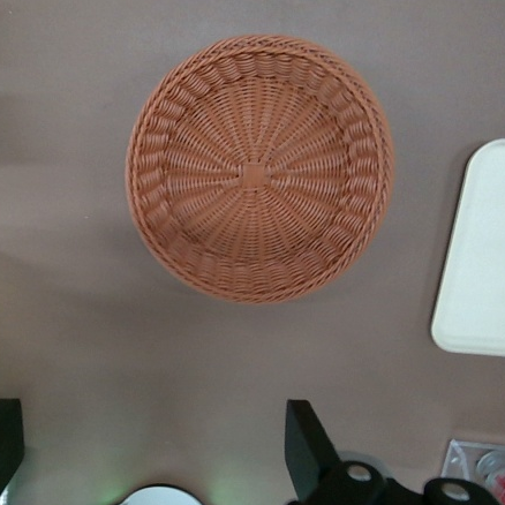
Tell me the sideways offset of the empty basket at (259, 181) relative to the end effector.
9.6 cm to the right.
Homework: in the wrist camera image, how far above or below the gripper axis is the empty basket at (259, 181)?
8.6 cm up.
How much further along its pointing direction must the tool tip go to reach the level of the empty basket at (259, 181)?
About 38.9 cm.
